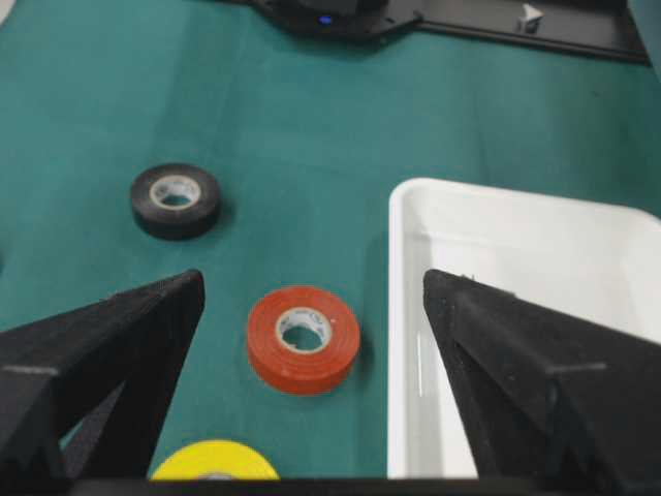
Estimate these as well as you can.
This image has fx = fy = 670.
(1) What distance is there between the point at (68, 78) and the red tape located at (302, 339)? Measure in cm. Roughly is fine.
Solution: approx. 34 centimetres
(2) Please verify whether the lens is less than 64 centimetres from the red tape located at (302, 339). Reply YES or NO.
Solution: YES
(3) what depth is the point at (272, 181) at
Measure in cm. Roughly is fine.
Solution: approx. 54 centimetres
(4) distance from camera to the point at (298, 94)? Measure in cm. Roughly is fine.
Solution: approx. 63 centimetres
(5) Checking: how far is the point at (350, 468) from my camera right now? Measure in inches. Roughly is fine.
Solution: approx. 15 inches
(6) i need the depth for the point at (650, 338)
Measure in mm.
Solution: approx. 482 millimetres
